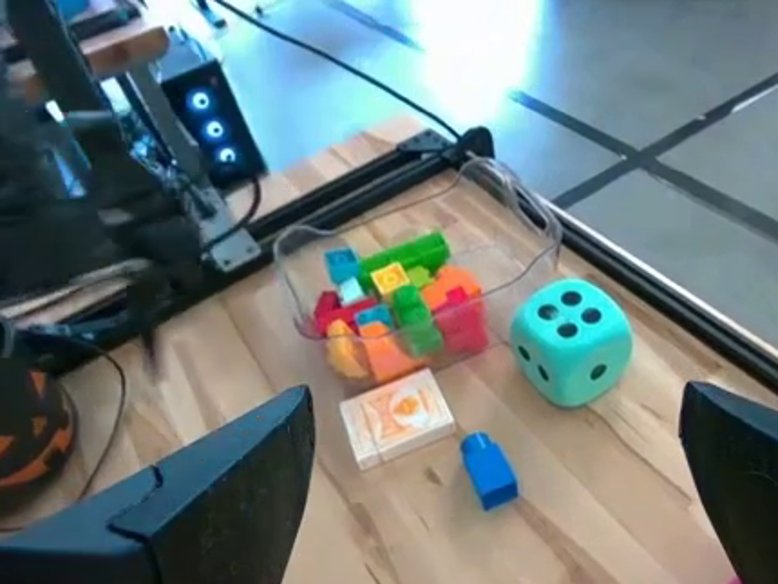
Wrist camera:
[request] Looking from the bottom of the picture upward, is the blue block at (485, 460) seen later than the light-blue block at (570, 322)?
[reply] no
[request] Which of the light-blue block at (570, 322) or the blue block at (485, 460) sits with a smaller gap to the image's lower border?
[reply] the blue block
